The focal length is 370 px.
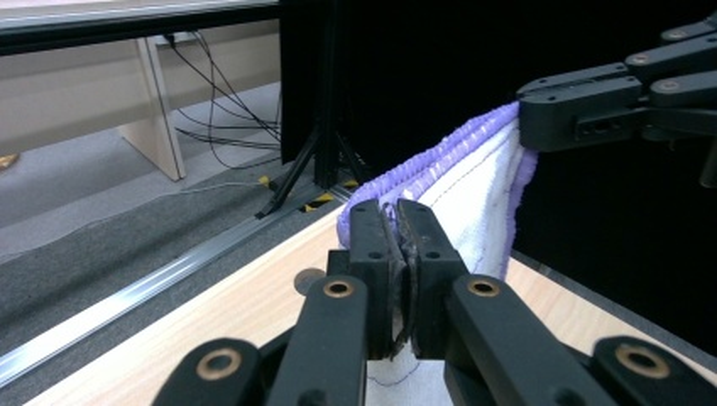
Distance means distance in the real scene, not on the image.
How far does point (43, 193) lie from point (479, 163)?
1853 millimetres

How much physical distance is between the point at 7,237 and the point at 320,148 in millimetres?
1146

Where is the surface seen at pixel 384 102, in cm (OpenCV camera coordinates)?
(9.2, -35.6, 129.6)

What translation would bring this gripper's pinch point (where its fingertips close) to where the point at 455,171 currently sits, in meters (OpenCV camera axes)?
(0.026, -0.019, 0.021)

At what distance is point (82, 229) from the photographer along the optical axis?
1.33 m

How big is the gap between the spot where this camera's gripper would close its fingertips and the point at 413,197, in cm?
1.4

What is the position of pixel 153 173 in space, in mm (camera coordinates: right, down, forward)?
(-916, -133, 1628)

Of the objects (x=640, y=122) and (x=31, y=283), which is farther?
(x=31, y=283)

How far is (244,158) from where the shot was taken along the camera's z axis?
1.79 meters

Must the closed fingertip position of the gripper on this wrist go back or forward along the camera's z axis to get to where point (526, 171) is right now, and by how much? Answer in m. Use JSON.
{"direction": "forward", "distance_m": 0.048}

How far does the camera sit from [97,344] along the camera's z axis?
1.03 m

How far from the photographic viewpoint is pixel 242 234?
1.38 meters

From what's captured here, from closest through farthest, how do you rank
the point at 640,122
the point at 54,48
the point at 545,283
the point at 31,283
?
the point at 640,122 < the point at 545,283 < the point at 54,48 < the point at 31,283

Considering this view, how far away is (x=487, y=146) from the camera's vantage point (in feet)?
0.48

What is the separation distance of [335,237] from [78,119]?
116.7 cm

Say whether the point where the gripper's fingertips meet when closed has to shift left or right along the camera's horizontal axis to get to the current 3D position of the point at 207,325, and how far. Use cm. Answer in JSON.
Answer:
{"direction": "left", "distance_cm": 18.7}

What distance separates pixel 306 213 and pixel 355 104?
0.48 metres

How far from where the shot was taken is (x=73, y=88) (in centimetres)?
116.5

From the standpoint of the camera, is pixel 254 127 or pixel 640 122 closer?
pixel 640 122

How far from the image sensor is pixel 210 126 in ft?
6.47

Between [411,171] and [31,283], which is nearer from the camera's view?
[411,171]

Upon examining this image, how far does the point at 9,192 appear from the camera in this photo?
1.44 m

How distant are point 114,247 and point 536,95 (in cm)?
148.5

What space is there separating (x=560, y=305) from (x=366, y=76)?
1032mm

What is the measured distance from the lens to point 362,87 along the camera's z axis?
133.8 centimetres

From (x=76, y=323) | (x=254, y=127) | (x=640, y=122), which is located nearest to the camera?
(x=640, y=122)

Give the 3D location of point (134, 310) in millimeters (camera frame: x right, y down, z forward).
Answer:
(-688, 329, 1119)
